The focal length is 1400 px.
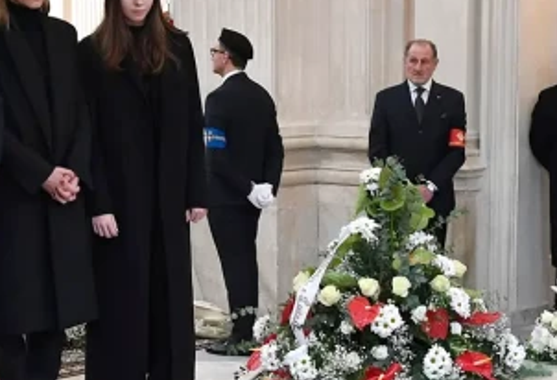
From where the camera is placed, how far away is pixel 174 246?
5530 millimetres

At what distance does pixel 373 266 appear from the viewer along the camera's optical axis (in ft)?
20.4

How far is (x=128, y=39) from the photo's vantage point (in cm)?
542

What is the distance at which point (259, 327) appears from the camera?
6.53 m

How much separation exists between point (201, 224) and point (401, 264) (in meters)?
2.90

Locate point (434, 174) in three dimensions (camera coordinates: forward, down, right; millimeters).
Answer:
(7790, -87, 862)

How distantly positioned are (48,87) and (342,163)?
12.3 ft

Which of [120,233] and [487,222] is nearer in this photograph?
[120,233]

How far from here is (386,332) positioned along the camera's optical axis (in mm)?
5957

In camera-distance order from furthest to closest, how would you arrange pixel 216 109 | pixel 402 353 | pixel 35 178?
pixel 216 109
pixel 402 353
pixel 35 178

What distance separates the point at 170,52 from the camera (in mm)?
5494

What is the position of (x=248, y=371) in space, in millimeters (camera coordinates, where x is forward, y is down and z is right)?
(6562, 847, -142)

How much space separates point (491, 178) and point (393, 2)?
1258 mm

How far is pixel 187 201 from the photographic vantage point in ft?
18.4

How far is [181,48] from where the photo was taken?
556cm

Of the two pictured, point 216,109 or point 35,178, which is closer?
point 35,178

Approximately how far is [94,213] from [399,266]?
146 centimetres

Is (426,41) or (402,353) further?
(426,41)

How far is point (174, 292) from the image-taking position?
5.52 metres

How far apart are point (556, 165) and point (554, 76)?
2.32 ft

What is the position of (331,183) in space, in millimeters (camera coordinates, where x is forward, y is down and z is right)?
(8833, -41, 330)

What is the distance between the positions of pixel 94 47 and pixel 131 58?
152 millimetres

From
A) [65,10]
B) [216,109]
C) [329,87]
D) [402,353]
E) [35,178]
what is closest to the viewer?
[35,178]
